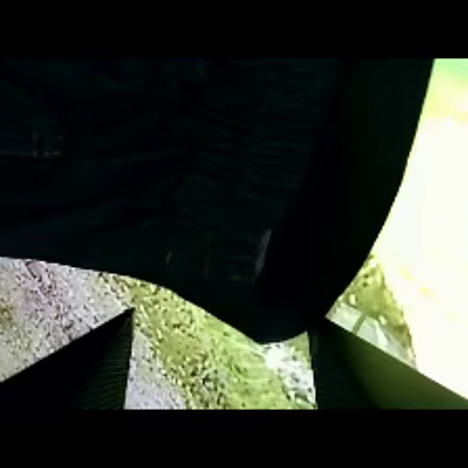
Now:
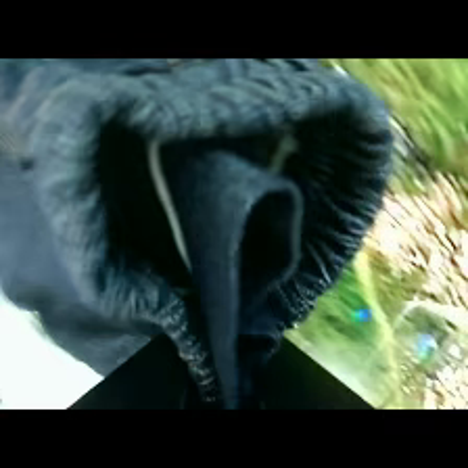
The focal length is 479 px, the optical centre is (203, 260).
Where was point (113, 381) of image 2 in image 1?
on the gripper
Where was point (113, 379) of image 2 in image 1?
on the gripper
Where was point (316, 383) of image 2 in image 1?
on the gripper
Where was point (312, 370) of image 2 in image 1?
on the gripper
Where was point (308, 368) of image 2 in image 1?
on the gripper
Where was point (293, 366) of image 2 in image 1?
on the gripper
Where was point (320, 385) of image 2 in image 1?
on the gripper
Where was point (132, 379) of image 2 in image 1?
on the gripper
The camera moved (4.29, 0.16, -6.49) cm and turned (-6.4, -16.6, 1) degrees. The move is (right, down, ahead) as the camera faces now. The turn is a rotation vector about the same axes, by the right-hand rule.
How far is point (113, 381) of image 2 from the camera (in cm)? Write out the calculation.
Same point in image 1: it moves with the camera, so can't triangulate
Depth by eye ≈ 11.1 cm
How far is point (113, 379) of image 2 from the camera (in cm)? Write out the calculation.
Same point in image 1: it moves with the camera, so can't triangulate
Depth by eye ≈ 11.2 cm
